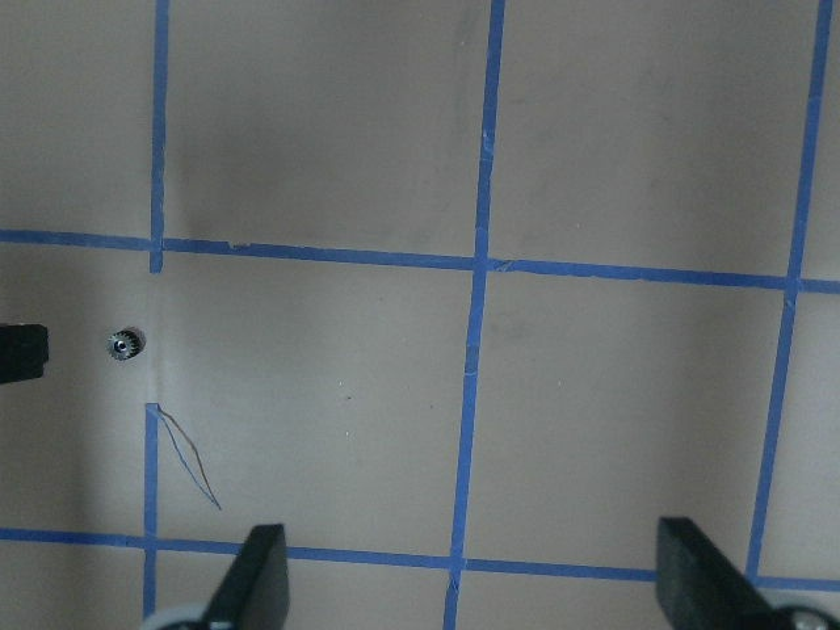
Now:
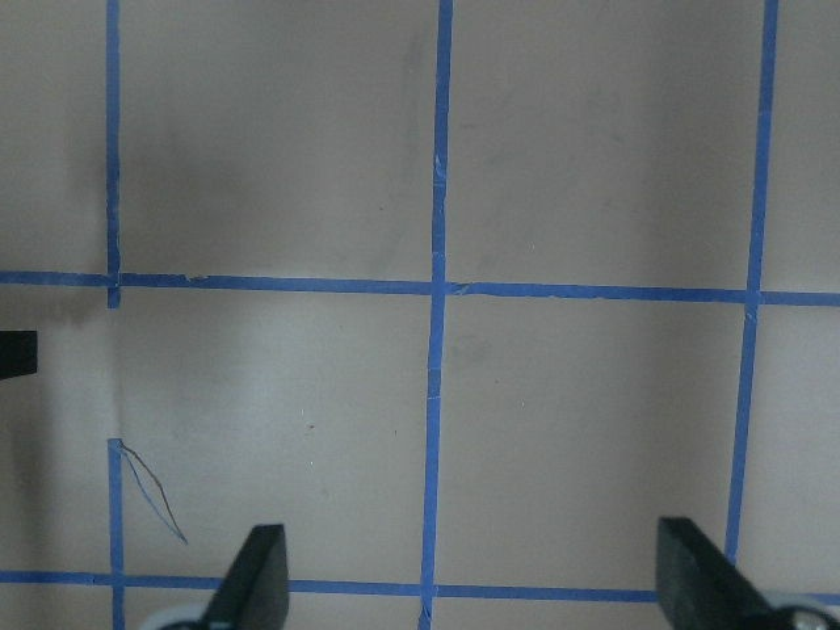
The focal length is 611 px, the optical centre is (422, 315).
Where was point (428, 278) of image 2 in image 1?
[471, 254]
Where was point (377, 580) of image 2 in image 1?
[407, 552]
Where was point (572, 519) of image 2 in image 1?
[603, 498]
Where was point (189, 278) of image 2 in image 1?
[232, 246]
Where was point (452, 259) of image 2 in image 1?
[495, 235]
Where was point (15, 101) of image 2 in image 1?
[62, 61]
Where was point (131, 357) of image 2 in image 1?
[171, 322]
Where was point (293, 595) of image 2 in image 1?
[324, 565]
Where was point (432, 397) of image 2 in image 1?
[469, 372]
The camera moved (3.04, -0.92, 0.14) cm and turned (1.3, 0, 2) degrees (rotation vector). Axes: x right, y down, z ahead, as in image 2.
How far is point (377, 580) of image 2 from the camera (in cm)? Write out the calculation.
In image 1: (407, 552)
Lens distortion: small
Without the rotation = (407, 552) rotated by (-1.3, 0, -2) degrees = (415, 568)
Disparity in x = 415 − 377 = 38 px
Pixels from centre = 415 − 422 = -7 px
Depth = (focal length × move right − pixels from centre × move ahead) ÷ disparity = (611 × 3.04 − (-7) × 0.14) ÷ 38 = (1857.44 − (-0.98)) ÷ 38 = 1858.42 ÷ 38 = 48.9 cm
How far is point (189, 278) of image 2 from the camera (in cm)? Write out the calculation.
In image 1: (232, 246)
Lens distortion: small
Without the rotation = (232, 246) rotated by (-1.3, 0, -2) degrees = (230, 267)
Disparity in x = 230 − 189 = 41 px
Pixels from centre = 230 − 422 = -192 px
Depth = (focal length × move right − pixels from centre × move ahead) ÷ disparity = (611 × 3.04 − (-192) × 0.14) ÷ 41 = (1857.44 − (-26.88)) ÷ 41 = 1884.32 ÷ 41 = 46.0 cm
